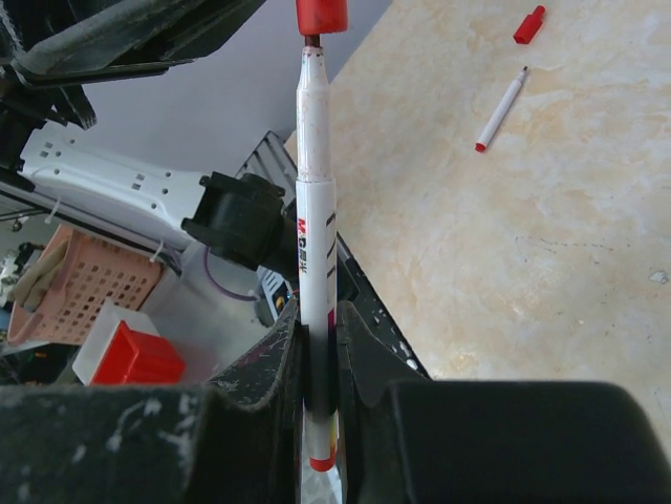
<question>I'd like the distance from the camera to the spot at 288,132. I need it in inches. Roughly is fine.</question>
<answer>About 29 in from the camera.</answer>
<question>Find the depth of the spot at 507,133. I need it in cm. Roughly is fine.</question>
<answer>37 cm or so.</answer>
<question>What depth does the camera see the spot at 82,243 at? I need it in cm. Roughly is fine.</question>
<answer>Roughly 70 cm.</answer>
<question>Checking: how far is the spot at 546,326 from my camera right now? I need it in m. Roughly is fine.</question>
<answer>0.29 m, roughly.</answer>
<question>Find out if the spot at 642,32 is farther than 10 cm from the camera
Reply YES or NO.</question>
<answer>YES.</answer>
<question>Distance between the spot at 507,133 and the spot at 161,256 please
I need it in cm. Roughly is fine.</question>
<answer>I'd say 62 cm.</answer>
